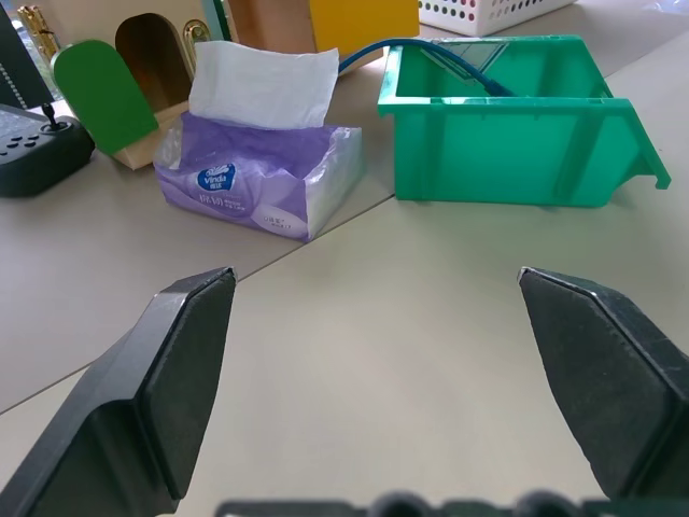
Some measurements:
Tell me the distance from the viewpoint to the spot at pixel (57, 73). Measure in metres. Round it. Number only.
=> 0.27
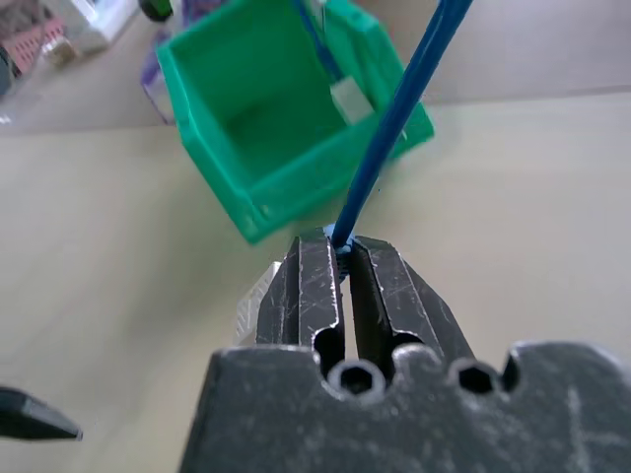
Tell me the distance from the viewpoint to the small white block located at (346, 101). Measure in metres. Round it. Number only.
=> 0.24
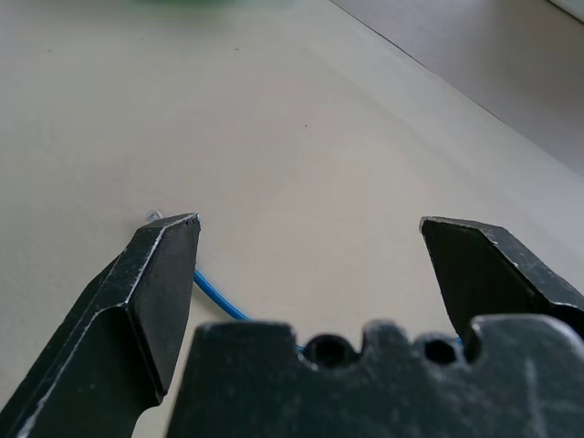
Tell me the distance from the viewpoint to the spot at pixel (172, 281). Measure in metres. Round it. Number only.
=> 0.08
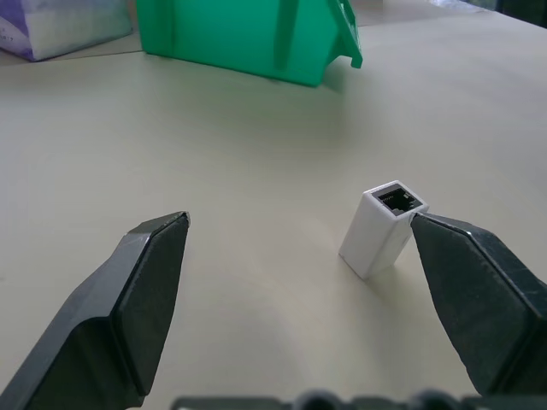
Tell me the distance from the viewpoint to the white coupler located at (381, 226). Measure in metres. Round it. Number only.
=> 0.12
